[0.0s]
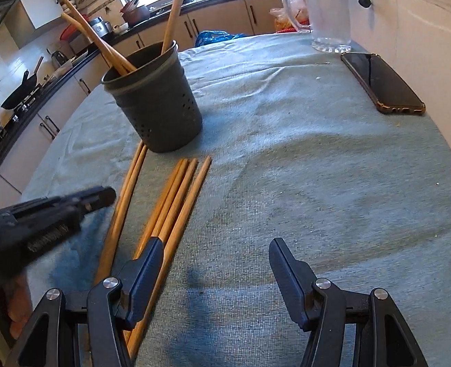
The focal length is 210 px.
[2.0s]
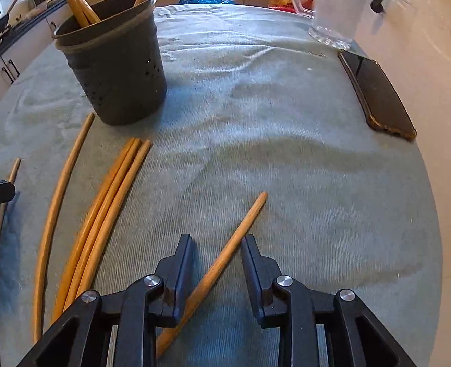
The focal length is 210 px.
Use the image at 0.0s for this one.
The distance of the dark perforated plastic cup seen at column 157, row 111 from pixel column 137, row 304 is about 6.4 inches.
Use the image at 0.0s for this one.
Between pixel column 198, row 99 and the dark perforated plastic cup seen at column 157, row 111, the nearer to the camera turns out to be the dark perforated plastic cup seen at column 157, row 111.
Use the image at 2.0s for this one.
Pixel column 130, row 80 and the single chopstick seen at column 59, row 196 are 4.3 inches apart.
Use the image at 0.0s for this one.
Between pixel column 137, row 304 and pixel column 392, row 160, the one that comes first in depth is pixel column 137, row 304.
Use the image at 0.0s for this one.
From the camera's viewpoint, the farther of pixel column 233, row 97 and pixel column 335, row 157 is pixel column 233, row 97.
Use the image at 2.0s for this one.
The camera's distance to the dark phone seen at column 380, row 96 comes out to 7.7 inches.
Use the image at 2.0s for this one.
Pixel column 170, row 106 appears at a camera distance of 7.0 inches.
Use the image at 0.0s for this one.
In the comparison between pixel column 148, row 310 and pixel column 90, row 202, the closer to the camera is pixel column 148, row 310.
